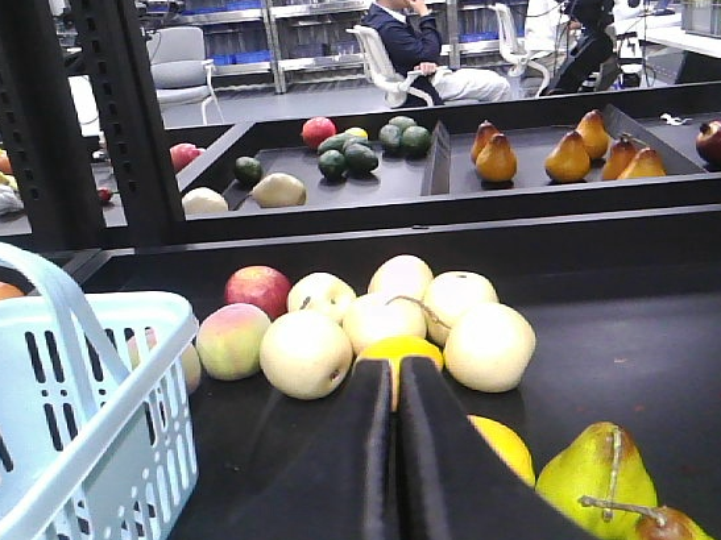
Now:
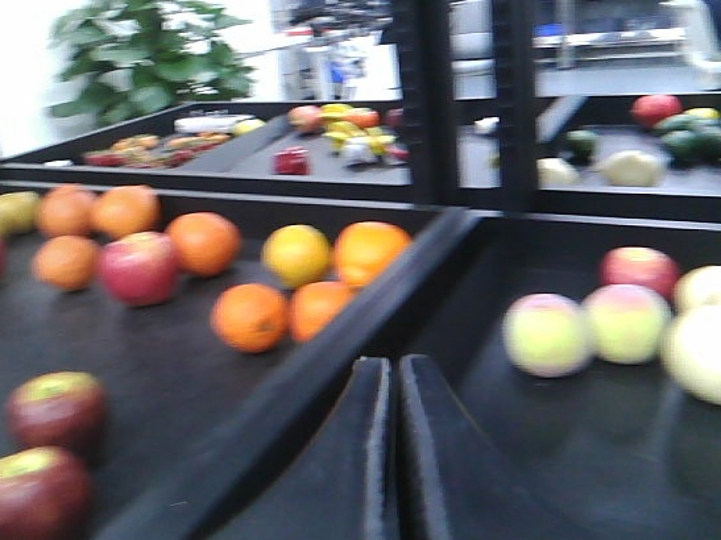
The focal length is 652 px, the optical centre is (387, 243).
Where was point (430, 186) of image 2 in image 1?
[59, 232]
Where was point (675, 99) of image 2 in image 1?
[330, 121]
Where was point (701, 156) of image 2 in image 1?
[353, 170]
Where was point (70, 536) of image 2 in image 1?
out of view
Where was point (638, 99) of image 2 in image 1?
[305, 122]
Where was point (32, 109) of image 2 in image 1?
out of view
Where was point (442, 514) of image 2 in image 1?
on the gripper
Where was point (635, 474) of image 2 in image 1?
[218, 484]
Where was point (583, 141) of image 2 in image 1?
[245, 167]
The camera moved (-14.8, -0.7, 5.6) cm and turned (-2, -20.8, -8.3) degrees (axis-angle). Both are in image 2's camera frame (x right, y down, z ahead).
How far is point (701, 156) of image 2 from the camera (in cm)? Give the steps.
Match in image 1: (353, 170)
Lens distortion: small
Corrected for the turn = (353, 170) rotated by (2, 20.8, 8.3) degrees = (610, 156)
Parallax in x = 610 - 701 = -91 px
Pixels from centre = 610 - 387 = 223 px
Depth = (focal length · move right - pixels from centre · move ahead) / parallax = (652 · (-14.8) - 223 · 5.6) / (-91) = (-9649.6 - 1248.8) / (-91) = -10898.4 / (-91) = 119.8 cm
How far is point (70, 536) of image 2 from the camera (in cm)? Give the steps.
Match in image 1: out of view, so can't triangulate
Depth ≈ 44.1 cm
